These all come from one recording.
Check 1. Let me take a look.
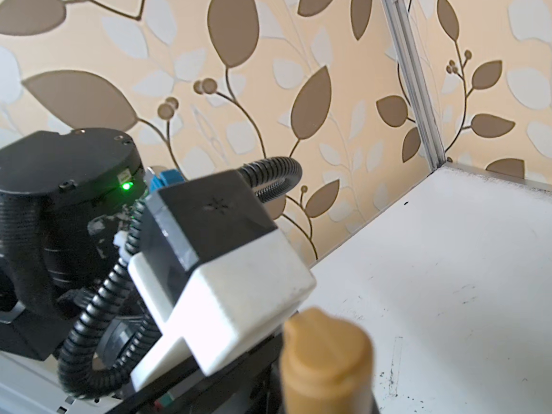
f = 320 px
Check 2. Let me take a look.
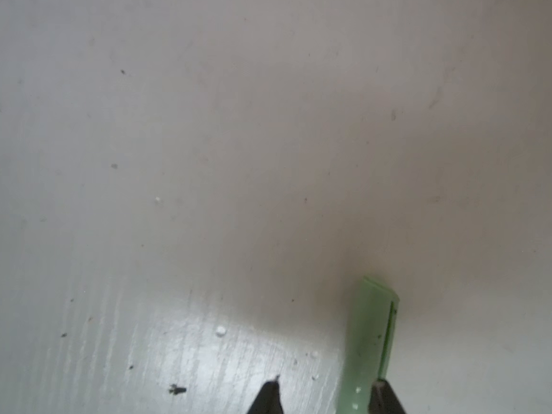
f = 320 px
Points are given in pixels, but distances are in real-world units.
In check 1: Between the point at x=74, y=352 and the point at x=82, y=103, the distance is 586 mm.
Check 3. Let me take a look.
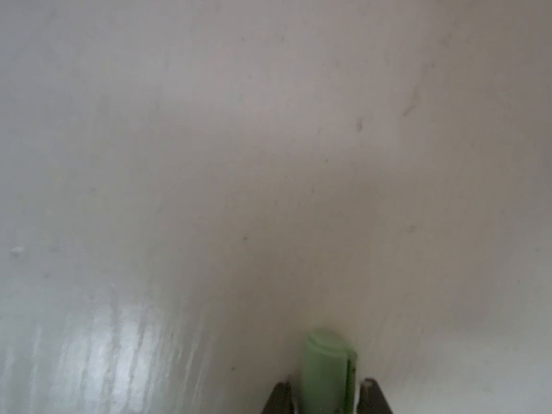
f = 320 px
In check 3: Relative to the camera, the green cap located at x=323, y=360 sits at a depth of 86 mm.
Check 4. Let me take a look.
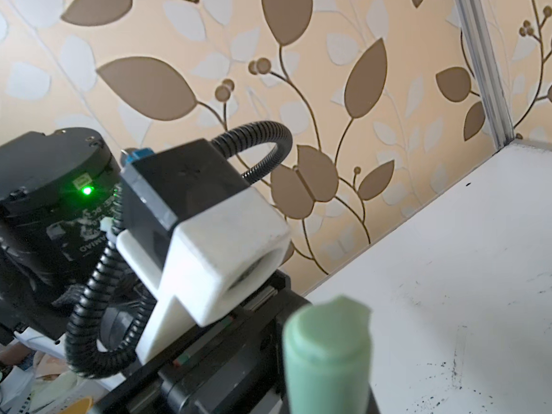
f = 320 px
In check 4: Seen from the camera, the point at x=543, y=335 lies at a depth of 341 mm.
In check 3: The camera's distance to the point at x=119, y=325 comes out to 89 mm.
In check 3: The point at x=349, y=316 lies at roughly 98 mm from the camera.
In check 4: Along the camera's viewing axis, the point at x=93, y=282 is 139 mm out.
